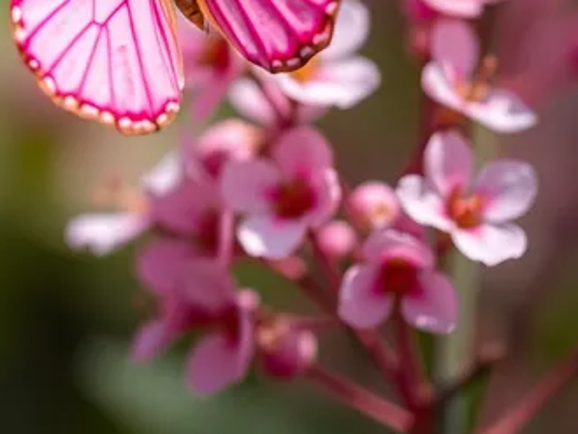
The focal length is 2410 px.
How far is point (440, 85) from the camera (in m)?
0.274
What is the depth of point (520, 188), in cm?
26.9
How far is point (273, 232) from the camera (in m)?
0.267
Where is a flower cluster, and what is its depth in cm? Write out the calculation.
Pixel: (299, 215)
Edges: (74, 246), (527, 166)
Apparent span = √((527 − 74)² + (246 − 166)²) = 460 px
Physical span ≈ 5.3 cm
Distance from the camera = focal length × physical span / apparent span = 2410 × 5.3 / 460 = 27.8 cm
